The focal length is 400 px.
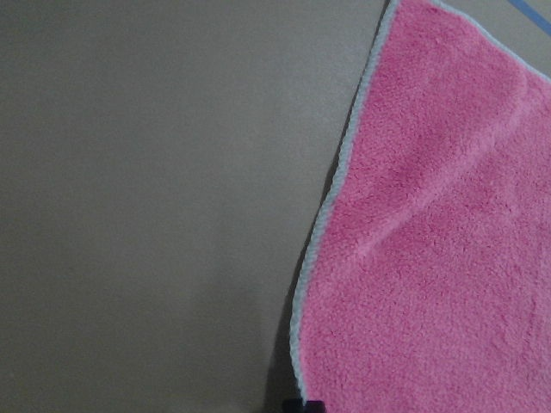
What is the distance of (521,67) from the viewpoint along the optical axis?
0.834 feet

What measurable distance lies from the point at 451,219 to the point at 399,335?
6.7 centimetres

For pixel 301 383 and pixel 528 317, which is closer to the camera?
pixel 301 383

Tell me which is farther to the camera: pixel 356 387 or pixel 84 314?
pixel 356 387

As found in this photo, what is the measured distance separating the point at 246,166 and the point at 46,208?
0.252 feet

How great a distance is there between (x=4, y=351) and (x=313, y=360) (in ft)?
0.364

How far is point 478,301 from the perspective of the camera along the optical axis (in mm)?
207

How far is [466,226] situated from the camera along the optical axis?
0.211 m

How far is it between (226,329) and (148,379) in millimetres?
33

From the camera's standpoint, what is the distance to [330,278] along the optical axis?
6.93 inches

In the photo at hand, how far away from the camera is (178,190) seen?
0.520 ft

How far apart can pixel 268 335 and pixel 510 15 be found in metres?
0.258

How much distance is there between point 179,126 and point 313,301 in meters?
0.093

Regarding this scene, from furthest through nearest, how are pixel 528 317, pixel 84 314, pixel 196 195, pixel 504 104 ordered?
pixel 504 104
pixel 528 317
pixel 196 195
pixel 84 314

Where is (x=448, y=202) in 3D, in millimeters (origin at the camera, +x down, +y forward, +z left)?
(-3, 208, -90)

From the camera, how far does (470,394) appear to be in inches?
7.73

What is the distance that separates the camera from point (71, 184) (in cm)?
14.3

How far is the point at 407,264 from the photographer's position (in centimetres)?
19.2

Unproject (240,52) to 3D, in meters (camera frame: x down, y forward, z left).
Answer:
(-0.070, 0.179, 0.016)

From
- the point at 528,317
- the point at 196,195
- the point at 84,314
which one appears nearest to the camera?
the point at 84,314

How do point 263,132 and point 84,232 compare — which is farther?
point 263,132

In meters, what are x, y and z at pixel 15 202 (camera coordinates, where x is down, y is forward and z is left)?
(-0.002, 0.136, 0.088)

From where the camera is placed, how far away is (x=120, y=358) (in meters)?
0.141
